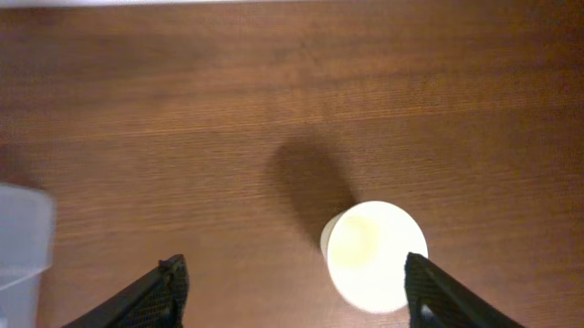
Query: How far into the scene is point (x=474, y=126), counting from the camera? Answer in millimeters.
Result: 333 mm.
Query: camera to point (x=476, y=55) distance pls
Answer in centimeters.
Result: 34.8 cm.
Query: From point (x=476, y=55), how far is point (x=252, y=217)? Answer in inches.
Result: 12.7 in.
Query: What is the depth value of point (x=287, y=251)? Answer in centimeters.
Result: 29.4 cm.
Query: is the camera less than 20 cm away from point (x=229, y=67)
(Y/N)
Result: N.
